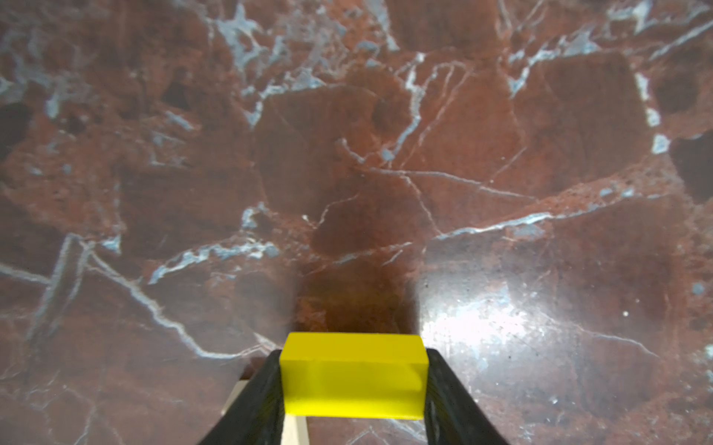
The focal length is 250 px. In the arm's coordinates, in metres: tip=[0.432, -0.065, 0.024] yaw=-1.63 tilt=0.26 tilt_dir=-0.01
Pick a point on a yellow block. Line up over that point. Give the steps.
Yellow block: pixel (353, 381)
Spot straight below the gripper: (355, 362)
Offset right in the image ≈ 0.000 m
Offset up in the image ≈ 0.002 m
Image right, in the arm's axes = (cos(yaw), sin(yaw)) = (cos(-1.63), sin(-1.63)) = (-0.059, -0.998)
Image up, in the arm's axes = (-sin(yaw), cos(yaw)) = (0.998, -0.059)
Move = offset right × image right + offset up × image up = 0.000 × (-0.059, -0.998) + 0.002 × (0.998, -0.059) = (0.002, 0.000) m
Target = tip + move = (0.432, -0.065) + (0.002, 0.000) = (0.434, -0.065) m
Length of the move = √(0.002² + 0.000²) = 0.002 m
Lined up before moving (within 0.02 m)? 0.002 < 0.02, so yes
